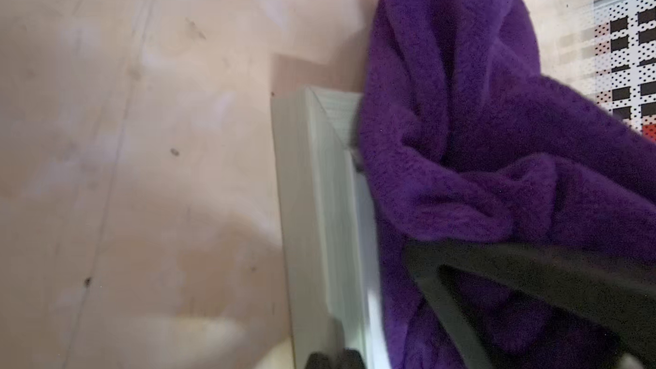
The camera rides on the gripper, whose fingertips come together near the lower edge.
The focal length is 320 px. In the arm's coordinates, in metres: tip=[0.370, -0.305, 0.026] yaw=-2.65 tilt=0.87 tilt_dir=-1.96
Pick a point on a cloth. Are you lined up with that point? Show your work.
Cloth: pixel (485, 154)
Going straight down, the gripper lands at: (297, 349)
Gap right in the image ≈ 0.049 m
Gap up in the image ≈ 0.062 m
Image right, in the arm's axes = (cos(yaw), sin(yaw)) = (cos(-2.65), sin(-2.65)) = (-0.882, -0.472)
Image up, in the arm's axes = (-sin(yaw), cos(yaw)) = (0.472, -0.882)
Move = gap right × image right + gap up × image up = 0.049 × (-0.882, -0.472) + 0.062 × (0.472, -0.882) = (-0.014, -0.078) m
New position = tip + move = (0.370, -0.305) + (-0.014, -0.078) = (0.356, -0.383) m
Distance to move = √((-0.014)² + (-0.078)²) = 0.079 m
Lined up (within 0.02 m)? 0.079 ≥ 0.02, so no
